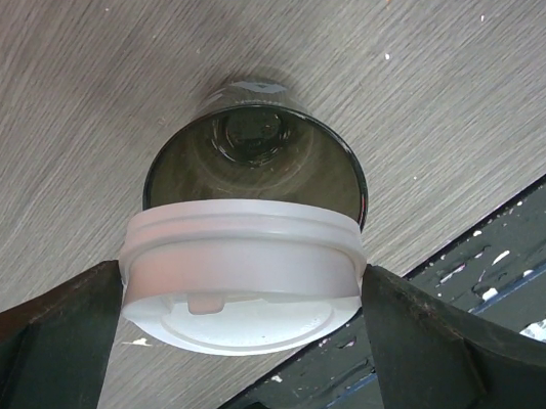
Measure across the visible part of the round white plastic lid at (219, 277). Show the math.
Real size ~ 7.0 cm
Edge pixels: (122, 277), (361, 277)
Apparent size = 361 - 122 = 239 px
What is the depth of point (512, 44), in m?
0.230
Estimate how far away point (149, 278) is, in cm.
12.1
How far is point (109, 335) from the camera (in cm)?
13.6
